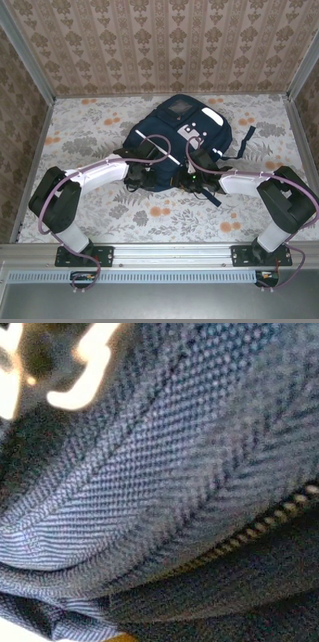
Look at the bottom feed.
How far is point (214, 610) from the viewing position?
0.067 metres

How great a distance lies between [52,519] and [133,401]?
26mm

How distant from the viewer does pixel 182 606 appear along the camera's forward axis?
69mm

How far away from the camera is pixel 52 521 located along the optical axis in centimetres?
7.1

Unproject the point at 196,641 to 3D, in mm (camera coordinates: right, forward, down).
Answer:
(6, 70, 27)

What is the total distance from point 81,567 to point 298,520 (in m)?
0.038

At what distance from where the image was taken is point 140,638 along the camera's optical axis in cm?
7.6

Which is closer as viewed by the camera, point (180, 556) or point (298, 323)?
point (298, 323)

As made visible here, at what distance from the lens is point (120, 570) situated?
71mm

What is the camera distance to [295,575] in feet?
0.198

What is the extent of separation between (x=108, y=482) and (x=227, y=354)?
0.084ft

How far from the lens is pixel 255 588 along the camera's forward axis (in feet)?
0.207

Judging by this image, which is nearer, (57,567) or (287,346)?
(287,346)

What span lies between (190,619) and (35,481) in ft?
0.113

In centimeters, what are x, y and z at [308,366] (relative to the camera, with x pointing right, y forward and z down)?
(1.7, 4.7, -1.3)

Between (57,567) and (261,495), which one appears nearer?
(261,495)

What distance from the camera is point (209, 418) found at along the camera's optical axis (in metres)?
0.054

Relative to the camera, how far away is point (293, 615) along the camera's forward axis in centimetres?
6.3

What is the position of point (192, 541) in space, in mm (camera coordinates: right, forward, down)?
(5, 63, 9)
